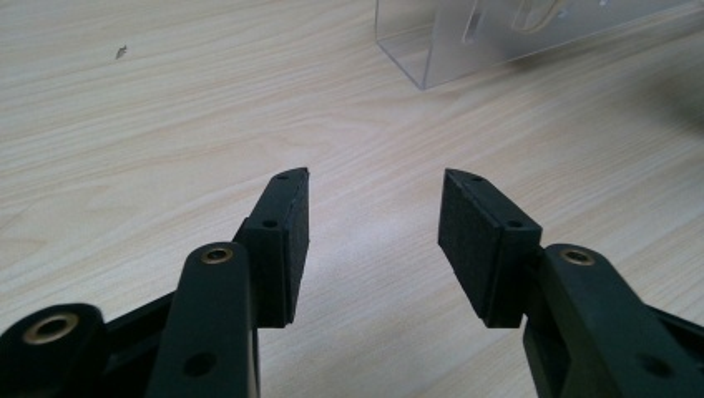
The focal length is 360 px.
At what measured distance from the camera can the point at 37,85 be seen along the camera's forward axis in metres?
0.232

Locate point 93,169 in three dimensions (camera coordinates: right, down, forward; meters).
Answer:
(-0.139, -0.016, 0.193)

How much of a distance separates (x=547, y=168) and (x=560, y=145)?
0.023m

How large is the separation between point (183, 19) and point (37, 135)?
5.43 inches

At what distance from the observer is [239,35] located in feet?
0.883

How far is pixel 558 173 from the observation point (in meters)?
0.199

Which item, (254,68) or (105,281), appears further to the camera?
(254,68)

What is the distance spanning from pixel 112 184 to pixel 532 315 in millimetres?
200

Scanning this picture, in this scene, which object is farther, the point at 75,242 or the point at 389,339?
the point at 75,242

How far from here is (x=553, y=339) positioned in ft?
0.234

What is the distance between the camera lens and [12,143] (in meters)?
0.203

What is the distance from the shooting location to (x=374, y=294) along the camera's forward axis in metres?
0.156

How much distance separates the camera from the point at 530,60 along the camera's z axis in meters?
0.259

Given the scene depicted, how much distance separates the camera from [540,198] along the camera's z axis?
7.41 inches

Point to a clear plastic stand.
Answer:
[500,40]

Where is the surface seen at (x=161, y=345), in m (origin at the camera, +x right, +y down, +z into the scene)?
(-0.028, 0.021, 0.052)

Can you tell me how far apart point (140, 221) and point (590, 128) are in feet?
0.851

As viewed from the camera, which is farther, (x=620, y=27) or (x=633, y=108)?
(x=620, y=27)
